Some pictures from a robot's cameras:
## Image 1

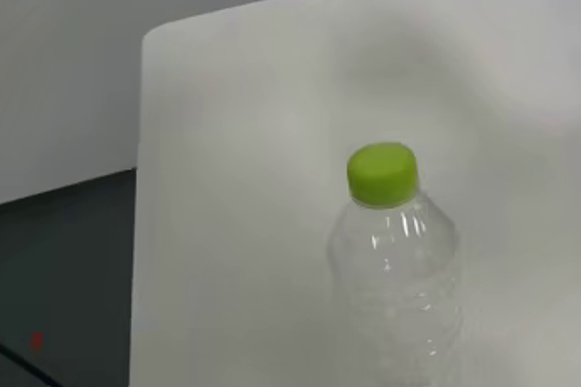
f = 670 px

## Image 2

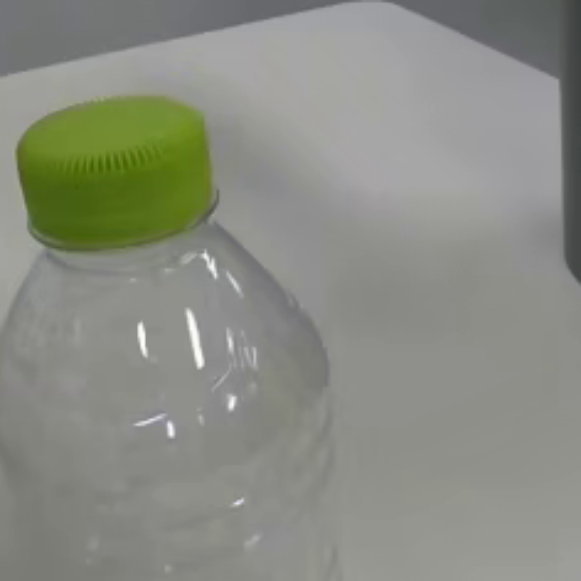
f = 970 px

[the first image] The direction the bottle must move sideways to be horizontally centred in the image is left.
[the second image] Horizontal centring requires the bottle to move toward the right.
